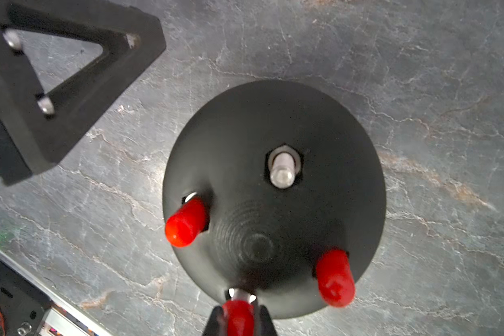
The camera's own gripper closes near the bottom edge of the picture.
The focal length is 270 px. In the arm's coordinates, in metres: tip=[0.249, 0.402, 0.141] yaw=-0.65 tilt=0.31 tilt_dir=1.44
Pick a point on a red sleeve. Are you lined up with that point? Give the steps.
Red sleeve: pixel (239, 328)
Spot straight below the gripper: (237, 324)
Offset right in the image ≈ 0.001 m
Offset up in the image ≈ 0.003 m
Image right, in the arm's axes = (cos(yaw), sin(yaw)) = (cos(-0.65), sin(-0.65)) = (0.796, -0.605)
Image up, in the arm's axes = (-sin(yaw), cos(yaw)) = (0.605, 0.796)
Move = offset right · image right + offset up · image up = 0.001 · (0.796, -0.605) + 0.003 · (0.605, 0.796) = (0.003, 0.002) m
New position = tip + move = (0.249, 0.402) + (0.003, 0.002) = (0.252, 0.404) m
Length of the move = √(0.003² + 0.002²) = 0.004 m
Lined up (within 0.02 m)? 0.004 < 0.02, so yes
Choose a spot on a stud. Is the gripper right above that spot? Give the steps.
Stud: pixel (239, 293)
Spot straight below the gripper: (237, 324)
Offset right in the image ≈ -0.001 m
Offset up in the image ≈ 0.005 m
Image right, in the arm's axes = (cos(yaw), sin(yaw)) = (cos(-0.65), sin(-0.65)) = (0.796, -0.605)
Image up, in the arm's axes = (-sin(yaw), cos(yaw)) = (0.605, 0.796)
Move = offset right · image right + offset up · image up = -0.001 · (0.796, -0.605) + 0.005 · (0.605, 0.796) = (0.002, 0.005) m
New position = tip + move = (0.249, 0.402) + (0.002, 0.005) = (0.251, 0.407) m
Length of the move = √(0.002² + 0.005²) = 0.005 m
Lined up (within 0.02 m)? 0.005 < 0.02, so yes
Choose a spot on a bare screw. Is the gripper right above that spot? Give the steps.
Bare screw: pixel (282, 169)
Spot straight below the gripper: (237, 324)
Offset right in the image ≈ 0.013 m
Offset up in the image ≈ 0.050 m
Image right, in the arm's axes = (cos(yaw), sin(yaw)) = (cos(-0.65), sin(-0.65)) = (0.796, -0.605)
Image up, in the arm's axes = (-sin(yaw), cos(yaw)) = (0.605, 0.796)
Move = offset right · image right + offset up · image up = 0.013 · (0.796, -0.605) + 0.050 · (0.605, 0.796) = (0.041, 0.032) m
New position = tip + move = (0.249, 0.402) + (0.041, 0.032) = (0.290, 0.434) m
Length of the move = √(0.041² + 0.032²) = 0.052 m
Lined up (within 0.02 m)? 0.052 ≥ 0.02, so no
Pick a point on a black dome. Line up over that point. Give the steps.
Black dome: pixel (286, 218)
Spot straight below the gripper: (237, 324)
Offset right in the image ≈ 0.016 m
Offset up in the image ≈ 0.032 m
Image right, in the arm's axes = (cos(yaw), sin(yaw)) = (cos(-0.65), sin(-0.65)) = (0.796, -0.605)
Image up, in the arm's axes = (-sin(yaw), cos(yaw)) = (0.605, 0.796)
Move = offset right · image right + offset up · image up = 0.016 · (0.796, -0.605) + 0.032 · (0.605, 0.796) = (0.032, 0.016) m
New position = tip + move = (0.249, 0.402) + (0.032, 0.016) = (0.281, 0.418) m
Length of the move = √(0.032² + 0.016²) = 0.036 m
Lined up to begin with (within 0.02 m)? 0.036 ≥ 0.02, so no
